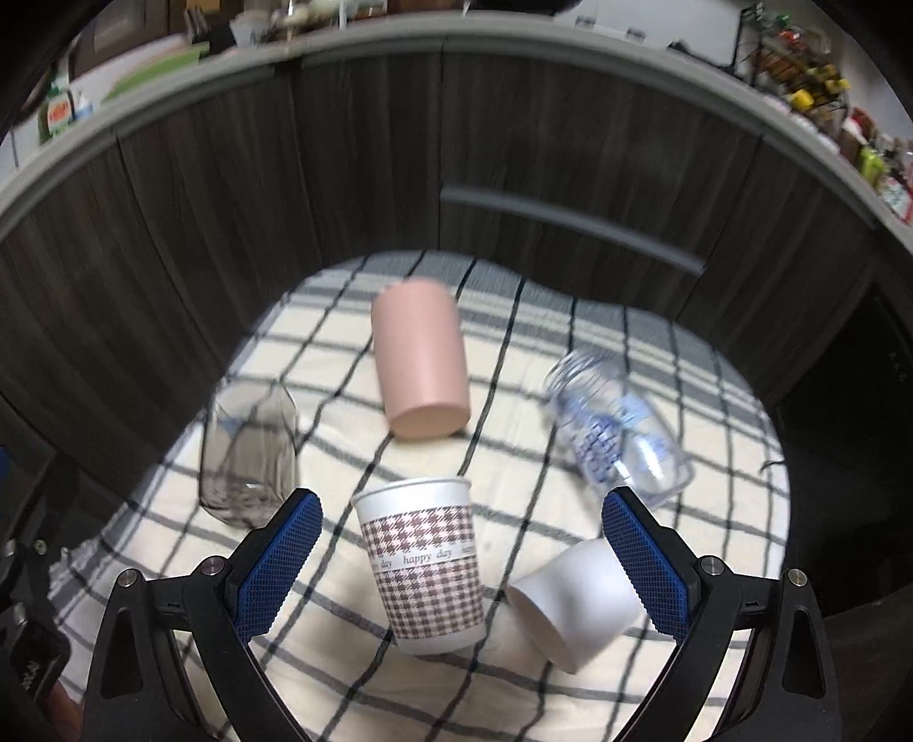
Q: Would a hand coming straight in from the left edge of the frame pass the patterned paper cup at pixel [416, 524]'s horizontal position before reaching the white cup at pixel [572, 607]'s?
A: yes
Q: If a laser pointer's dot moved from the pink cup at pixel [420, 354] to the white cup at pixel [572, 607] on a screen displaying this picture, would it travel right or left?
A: right
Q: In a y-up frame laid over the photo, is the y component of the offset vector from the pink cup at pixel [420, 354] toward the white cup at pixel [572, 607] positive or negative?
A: negative
